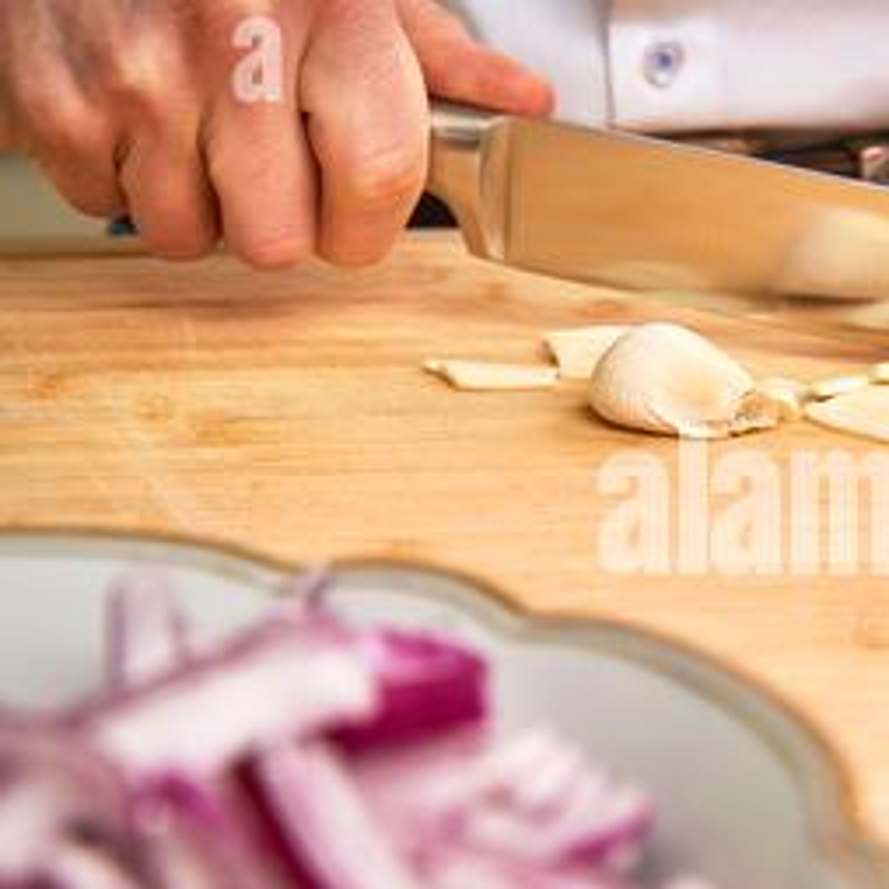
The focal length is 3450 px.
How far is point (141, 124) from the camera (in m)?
0.787
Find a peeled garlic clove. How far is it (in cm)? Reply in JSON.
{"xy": [677, 386], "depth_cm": 69.6}
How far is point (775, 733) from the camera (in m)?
0.476
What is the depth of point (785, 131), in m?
0.946
